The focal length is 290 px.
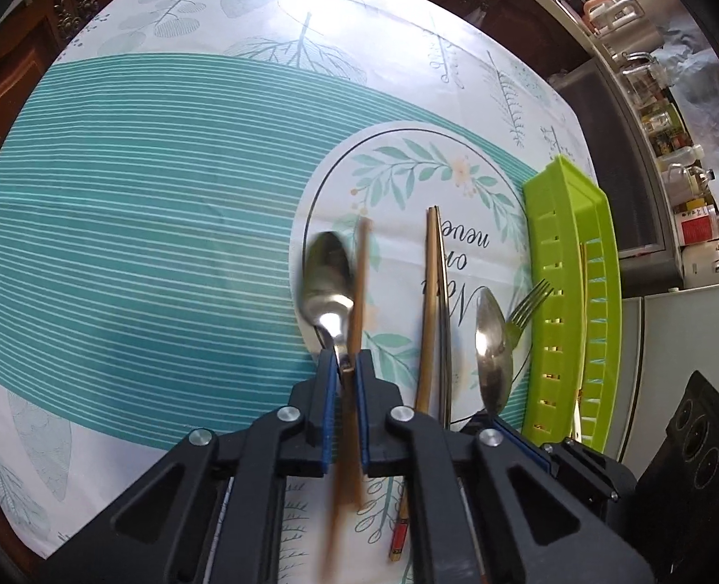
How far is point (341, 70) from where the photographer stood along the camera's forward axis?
0.155 meters

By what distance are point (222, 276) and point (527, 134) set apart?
30.9 cm

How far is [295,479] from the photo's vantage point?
0.125 metres

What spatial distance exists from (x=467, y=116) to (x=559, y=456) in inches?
9.88

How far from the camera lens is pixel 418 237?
0.162 meters

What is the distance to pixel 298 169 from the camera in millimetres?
139

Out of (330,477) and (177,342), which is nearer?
(177,342)

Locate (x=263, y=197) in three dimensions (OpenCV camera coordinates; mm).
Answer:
(-47, -46, 131)

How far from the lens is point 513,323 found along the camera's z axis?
18.5 cm

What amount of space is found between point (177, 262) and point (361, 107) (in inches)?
5.57

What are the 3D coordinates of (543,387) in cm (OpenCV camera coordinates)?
(13.9, 7.3, 17.8)

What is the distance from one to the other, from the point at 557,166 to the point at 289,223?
0.658 feet

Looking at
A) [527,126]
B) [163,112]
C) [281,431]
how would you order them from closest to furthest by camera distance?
1. [281,431]
2. [163,112]
3. [527,126]

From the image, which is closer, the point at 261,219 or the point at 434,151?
the point at 261,219

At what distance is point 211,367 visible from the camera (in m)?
0.116

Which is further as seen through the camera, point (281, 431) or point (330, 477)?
point (330, 477)

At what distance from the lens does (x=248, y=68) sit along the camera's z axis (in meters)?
0.131

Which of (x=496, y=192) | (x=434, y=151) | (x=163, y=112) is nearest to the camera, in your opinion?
(x=163, y=112)

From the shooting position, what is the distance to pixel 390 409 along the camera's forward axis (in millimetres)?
82

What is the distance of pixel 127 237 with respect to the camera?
10.3 cm

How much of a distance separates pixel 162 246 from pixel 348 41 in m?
0.198

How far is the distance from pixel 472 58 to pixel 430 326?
291 millimetres

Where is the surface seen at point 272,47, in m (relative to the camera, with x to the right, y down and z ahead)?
(-0.057, -0.166, 0.137)
